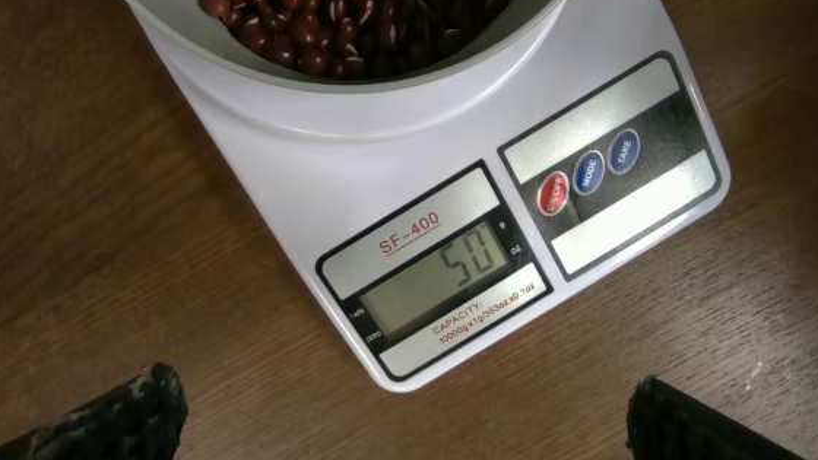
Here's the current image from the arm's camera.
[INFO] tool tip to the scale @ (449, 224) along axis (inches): 3
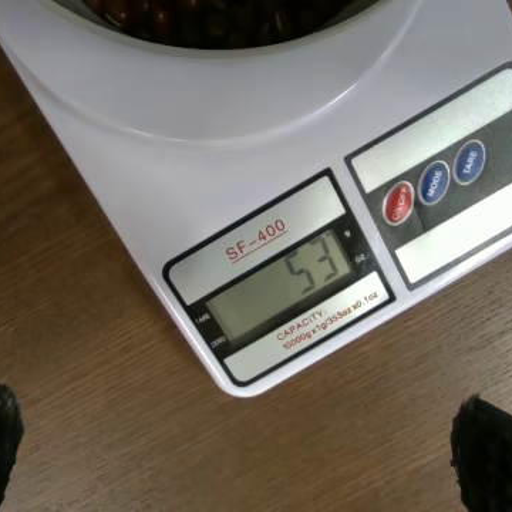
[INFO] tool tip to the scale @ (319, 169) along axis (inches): 3
